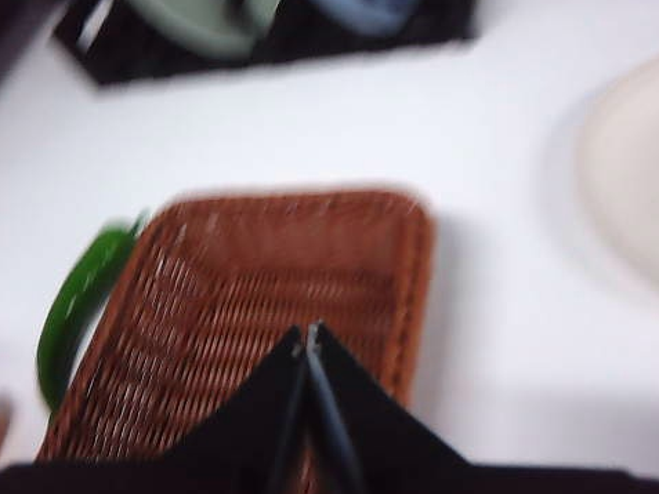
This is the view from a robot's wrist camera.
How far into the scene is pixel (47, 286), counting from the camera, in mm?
511mm.
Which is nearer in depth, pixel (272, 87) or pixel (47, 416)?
Pixel (47, 416).
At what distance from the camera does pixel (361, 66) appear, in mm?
532mm.
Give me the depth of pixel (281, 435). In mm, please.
87mm.
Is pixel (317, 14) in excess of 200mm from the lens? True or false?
True.
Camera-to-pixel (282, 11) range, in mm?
576mm.
